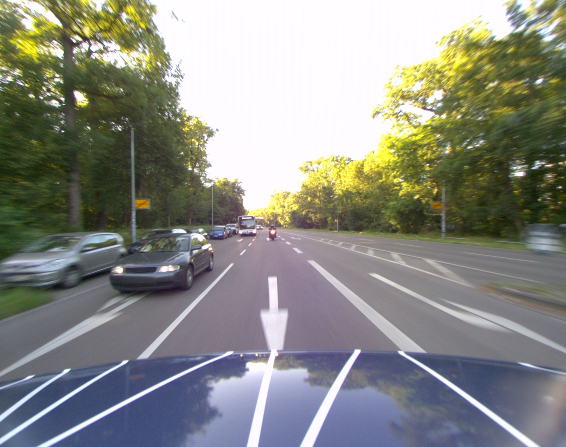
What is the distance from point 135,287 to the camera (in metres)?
5.19

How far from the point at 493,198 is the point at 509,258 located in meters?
13.6

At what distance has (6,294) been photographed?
561 cm

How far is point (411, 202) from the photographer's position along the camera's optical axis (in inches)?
1043

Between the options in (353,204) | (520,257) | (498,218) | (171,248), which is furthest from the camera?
(353,204)

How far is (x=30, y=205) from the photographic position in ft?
38.6

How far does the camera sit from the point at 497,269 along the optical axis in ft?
27.6

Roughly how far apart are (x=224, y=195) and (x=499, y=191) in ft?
159

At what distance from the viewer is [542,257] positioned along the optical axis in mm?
4993

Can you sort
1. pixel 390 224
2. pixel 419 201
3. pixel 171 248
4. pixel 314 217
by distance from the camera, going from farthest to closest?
pixel 314 217
pixel 390 224
pixel 419 201
pixel 171 248

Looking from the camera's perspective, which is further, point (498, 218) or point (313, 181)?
point (313, 181)

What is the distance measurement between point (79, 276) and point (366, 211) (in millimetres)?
38948

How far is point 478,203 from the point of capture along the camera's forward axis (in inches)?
960

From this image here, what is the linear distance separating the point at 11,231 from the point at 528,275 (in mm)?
16907

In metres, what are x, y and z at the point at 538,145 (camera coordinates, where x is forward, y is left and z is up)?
(11.95, -11.84, 3.60)

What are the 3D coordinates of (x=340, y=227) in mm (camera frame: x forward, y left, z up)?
(50803, -11576, -930)

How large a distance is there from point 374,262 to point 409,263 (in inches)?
52.0

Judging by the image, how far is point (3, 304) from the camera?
5.15 meters

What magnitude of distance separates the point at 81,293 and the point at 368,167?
1902 inches

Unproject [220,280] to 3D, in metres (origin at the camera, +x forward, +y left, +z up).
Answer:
(7.68, 1.96, -1.77)

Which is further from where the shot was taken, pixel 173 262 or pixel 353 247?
pixel 353 247

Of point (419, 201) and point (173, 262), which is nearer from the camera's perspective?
point (173, 262)

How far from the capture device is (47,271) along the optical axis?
6.01 meters
